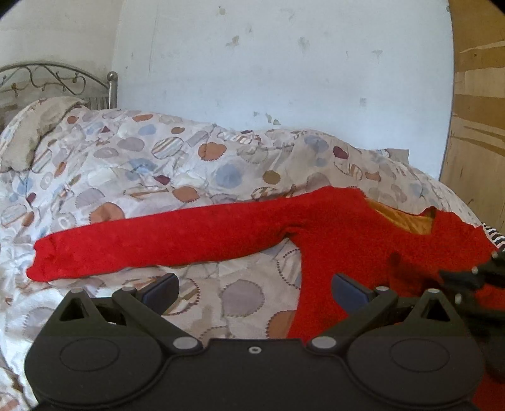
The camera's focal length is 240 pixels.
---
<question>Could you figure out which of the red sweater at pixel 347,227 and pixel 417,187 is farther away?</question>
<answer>Pixel 417,187</answer>
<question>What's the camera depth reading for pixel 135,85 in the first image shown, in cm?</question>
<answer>132.5 cm</answer>
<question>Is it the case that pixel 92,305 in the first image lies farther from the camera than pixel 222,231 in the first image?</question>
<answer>Nope</answer>
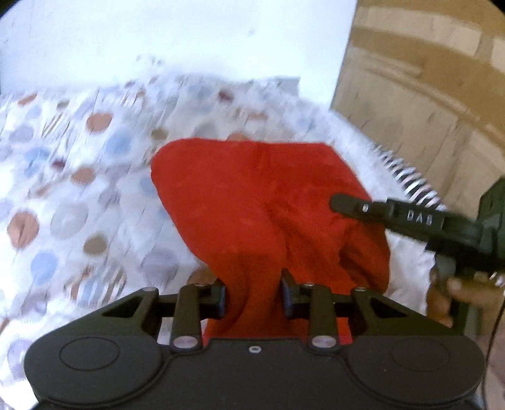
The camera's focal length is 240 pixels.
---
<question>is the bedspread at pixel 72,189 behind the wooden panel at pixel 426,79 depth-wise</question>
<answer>Nope</answer>
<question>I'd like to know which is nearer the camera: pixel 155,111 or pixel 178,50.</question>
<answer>Pixel 155,111</answer>
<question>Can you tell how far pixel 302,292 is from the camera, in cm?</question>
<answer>10.7 cm</answer>
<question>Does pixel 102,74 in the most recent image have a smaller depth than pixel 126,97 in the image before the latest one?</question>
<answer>Yep</answer>
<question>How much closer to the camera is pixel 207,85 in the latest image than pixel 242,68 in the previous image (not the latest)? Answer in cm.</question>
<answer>66.4 cm</answer>
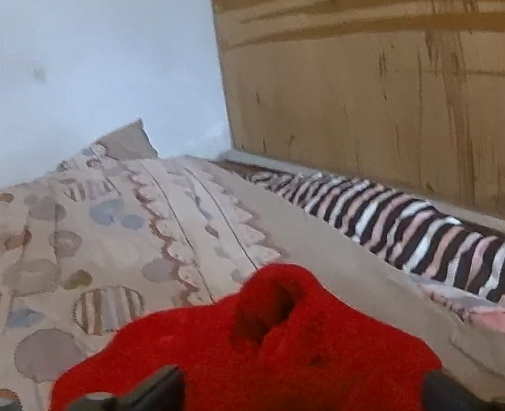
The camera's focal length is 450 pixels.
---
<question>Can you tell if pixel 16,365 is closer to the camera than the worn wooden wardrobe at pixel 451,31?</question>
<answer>Yep</answer>
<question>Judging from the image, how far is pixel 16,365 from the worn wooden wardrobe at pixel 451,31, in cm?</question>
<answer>83.3 cm</answer>
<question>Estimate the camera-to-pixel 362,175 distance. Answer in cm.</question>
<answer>107.3 cm</answer>
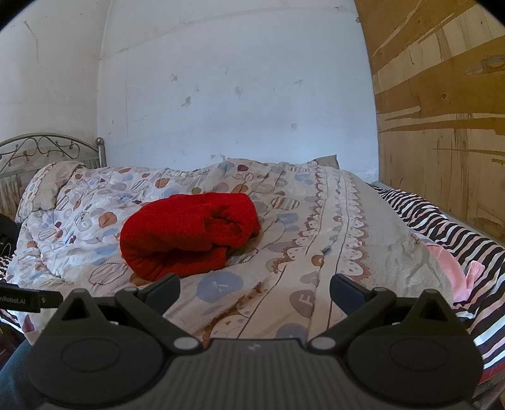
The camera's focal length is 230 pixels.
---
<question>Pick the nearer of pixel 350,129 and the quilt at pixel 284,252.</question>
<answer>The quilt at pixel 284,252</answer>
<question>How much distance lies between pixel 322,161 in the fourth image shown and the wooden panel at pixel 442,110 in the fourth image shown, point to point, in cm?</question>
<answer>79.1 cm</answer>
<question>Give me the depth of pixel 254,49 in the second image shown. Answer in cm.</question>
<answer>107.9 cm</answer>
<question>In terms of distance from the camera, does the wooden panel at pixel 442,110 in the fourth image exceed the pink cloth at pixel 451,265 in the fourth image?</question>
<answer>Yep</answer>
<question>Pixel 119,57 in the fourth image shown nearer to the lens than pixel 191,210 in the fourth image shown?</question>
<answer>Nope</answer>
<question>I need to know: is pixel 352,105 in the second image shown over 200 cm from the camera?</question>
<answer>Nope</answer>
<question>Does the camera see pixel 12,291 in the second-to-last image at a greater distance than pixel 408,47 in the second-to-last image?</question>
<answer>Nope</answer>
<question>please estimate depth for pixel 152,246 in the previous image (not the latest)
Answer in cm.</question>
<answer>56.6 cm</answer>
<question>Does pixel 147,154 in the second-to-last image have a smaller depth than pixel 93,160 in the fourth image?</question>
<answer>Yep</answer>
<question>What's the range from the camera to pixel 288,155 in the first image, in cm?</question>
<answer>49.5 cm</answer>
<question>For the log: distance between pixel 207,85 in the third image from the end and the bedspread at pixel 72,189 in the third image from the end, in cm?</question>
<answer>39.7 cm</answer>
